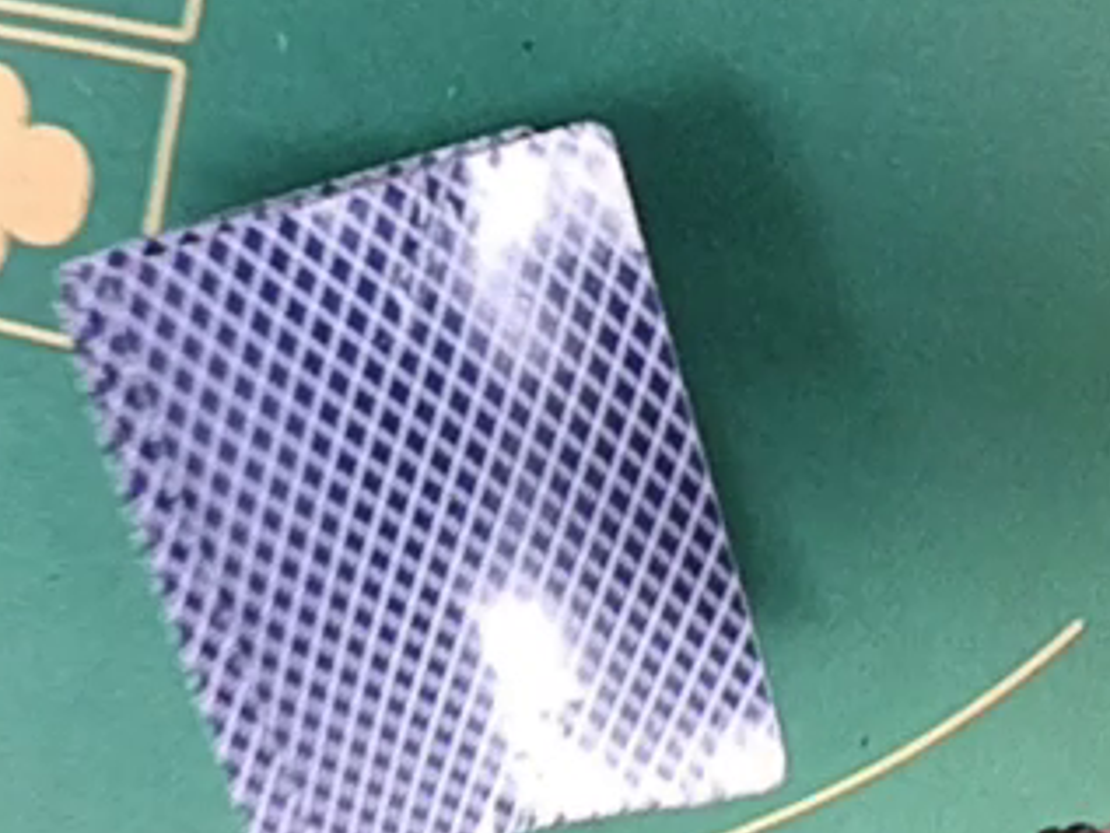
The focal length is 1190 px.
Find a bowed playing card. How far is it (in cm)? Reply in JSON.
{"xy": [390, 400], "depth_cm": 13.2}
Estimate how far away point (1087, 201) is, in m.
0.150
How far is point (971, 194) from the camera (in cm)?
15.1
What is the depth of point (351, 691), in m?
0.134
